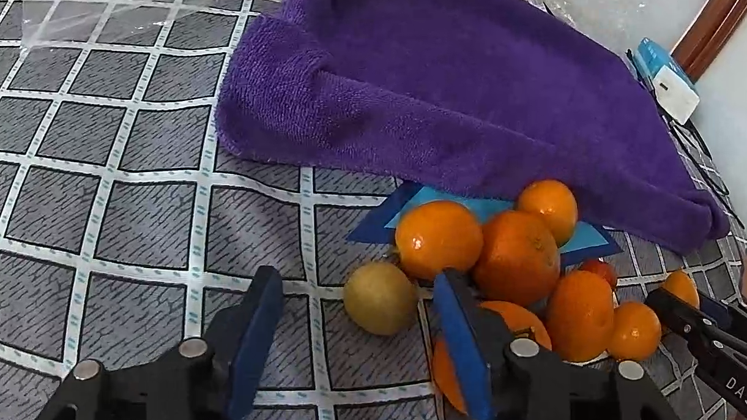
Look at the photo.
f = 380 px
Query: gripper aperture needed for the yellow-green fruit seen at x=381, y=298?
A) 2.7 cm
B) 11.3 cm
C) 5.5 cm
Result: A
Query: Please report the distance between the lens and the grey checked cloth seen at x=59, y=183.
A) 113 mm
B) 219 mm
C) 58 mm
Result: A
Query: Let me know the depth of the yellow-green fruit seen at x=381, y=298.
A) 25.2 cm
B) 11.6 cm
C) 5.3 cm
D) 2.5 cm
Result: B
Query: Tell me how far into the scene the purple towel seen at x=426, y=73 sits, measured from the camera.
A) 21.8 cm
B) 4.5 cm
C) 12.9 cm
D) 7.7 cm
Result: A
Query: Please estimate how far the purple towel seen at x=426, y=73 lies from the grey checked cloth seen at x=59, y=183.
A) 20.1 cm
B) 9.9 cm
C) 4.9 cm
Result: A
